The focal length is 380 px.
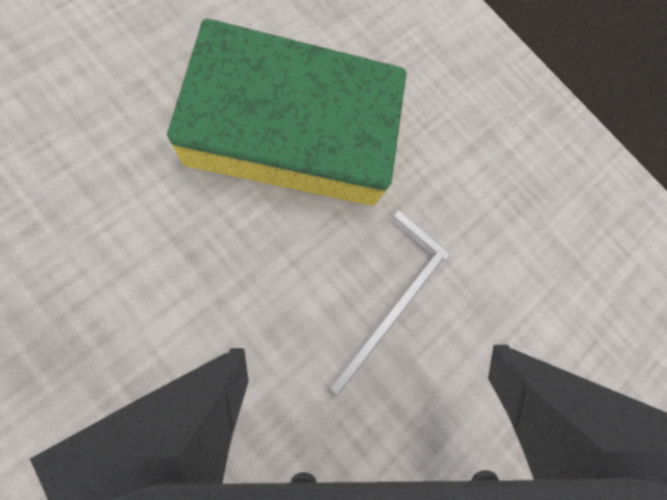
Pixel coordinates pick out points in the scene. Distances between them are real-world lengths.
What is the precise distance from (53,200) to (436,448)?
19.3 cm

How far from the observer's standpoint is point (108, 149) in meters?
0.169

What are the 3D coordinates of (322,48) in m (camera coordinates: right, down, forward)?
(-0.005, -0.089, 0.167)

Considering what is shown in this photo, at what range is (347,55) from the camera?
6.60 inches

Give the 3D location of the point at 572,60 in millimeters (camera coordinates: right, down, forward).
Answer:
(338, -267, 534)

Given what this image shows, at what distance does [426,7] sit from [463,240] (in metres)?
0.135

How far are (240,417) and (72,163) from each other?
13.1 centimetres

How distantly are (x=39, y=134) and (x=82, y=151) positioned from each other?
0.020 meters

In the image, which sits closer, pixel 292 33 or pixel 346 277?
pixel 346 277

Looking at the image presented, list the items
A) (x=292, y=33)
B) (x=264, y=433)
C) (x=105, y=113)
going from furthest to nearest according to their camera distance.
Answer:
(x=292, y=33) > (x=105, y=113) > (x=264, y=433)

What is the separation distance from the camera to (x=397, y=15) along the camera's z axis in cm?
20.9

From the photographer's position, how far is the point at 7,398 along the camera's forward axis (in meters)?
0.142

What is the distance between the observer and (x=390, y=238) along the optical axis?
0.179 meters

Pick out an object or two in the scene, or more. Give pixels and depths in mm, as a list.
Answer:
- hex key (395, 306): 166 mm
- sponge (288, 114): 157 mm

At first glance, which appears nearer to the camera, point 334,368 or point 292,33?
point 334,368

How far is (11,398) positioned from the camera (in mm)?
142

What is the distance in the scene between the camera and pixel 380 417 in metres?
0.160

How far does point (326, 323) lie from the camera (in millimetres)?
165
